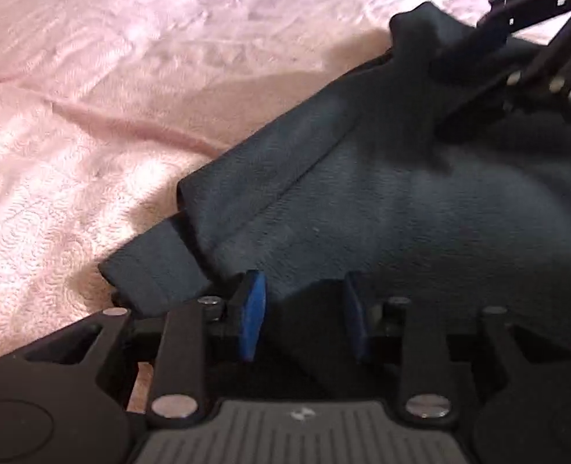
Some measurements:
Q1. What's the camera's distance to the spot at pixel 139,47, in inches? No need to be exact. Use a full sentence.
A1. The spot at pixel 139,47 appears at a camera distance of 16 in.

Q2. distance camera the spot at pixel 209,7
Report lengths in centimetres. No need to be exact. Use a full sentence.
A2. From the lens, the spot at pixel 209,7 is about 45 cm away.

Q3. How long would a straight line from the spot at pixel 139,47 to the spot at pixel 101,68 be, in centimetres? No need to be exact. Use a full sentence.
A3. The spot at pixel 101,68 lies at a distance from the spot at pixel 139,47 of about 5 cm.

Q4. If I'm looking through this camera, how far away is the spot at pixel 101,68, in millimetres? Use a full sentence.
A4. The depth of the spot at pixel 101,68 is 385 mm.

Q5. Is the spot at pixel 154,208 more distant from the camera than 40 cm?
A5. nope

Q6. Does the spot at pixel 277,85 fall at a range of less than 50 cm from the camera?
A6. yep

